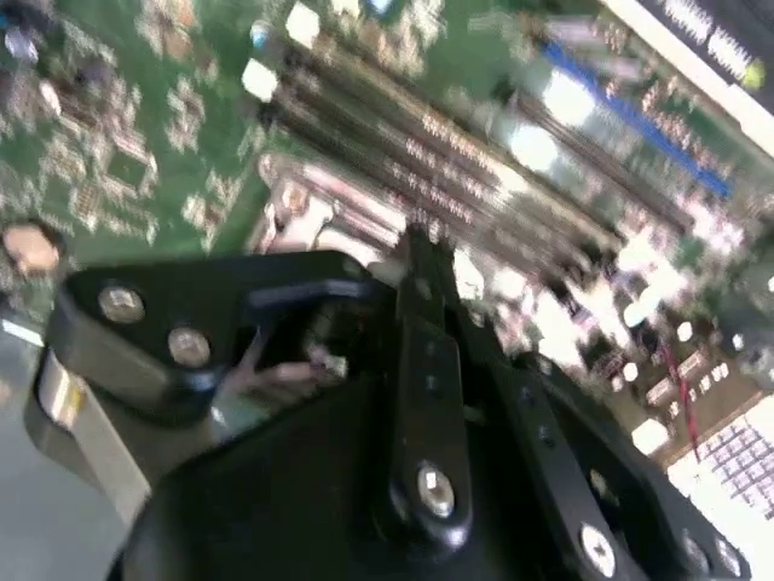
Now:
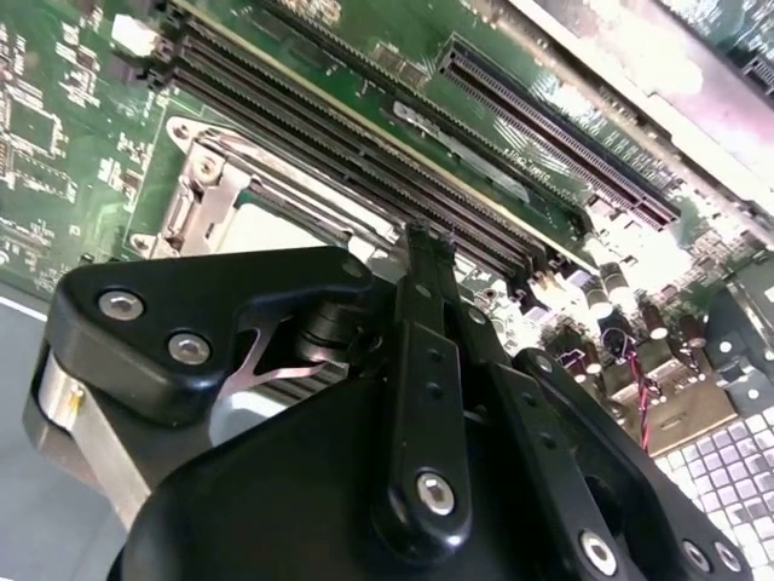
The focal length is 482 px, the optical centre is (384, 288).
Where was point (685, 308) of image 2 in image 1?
[699, 311]
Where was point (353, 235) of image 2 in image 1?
hidden
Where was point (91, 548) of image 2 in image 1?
out of view
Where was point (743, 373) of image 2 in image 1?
[760, 357]
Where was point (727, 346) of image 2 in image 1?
[740, 338]
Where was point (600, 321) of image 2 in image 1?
[629, 327]
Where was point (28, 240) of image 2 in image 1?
hidden
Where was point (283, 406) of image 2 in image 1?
hidden
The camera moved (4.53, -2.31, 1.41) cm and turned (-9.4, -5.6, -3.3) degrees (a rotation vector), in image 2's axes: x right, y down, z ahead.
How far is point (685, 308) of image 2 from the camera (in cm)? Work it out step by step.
Same point in image 1: (699, 311)
Lens distortion: small
With the camera's turn undone = (699, 311) rotated by (9.4, 5.6, 3.3) degrees = (772, 251)
Shift in x = 772 - 685 = 87 px
Pixels from centre = 772 - 384 = 388 px
Depth = (focal length * move right - pixels from centre * move ahead) / shift = (482 * 4.53 - 388 * 1.41) / 87 = (2183.46 - 547.08) / 87 = 1636.38 / 87 = 18.8 cm
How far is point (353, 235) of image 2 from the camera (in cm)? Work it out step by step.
Same point in image 1: hidden, so can't triangulate
Depth ~ 17.1 cm
